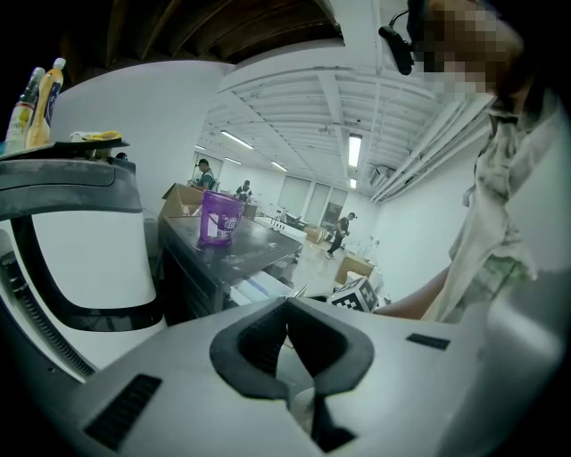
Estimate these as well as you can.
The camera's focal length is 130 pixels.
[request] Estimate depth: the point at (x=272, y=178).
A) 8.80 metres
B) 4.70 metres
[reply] B
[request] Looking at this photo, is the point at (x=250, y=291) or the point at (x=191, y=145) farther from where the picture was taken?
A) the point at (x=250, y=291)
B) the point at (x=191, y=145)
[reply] B
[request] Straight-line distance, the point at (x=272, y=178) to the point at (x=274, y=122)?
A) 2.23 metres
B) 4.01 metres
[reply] A
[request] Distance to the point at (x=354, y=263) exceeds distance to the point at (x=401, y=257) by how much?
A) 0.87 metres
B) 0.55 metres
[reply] B
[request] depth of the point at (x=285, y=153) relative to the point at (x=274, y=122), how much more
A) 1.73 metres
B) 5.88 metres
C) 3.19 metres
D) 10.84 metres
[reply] A
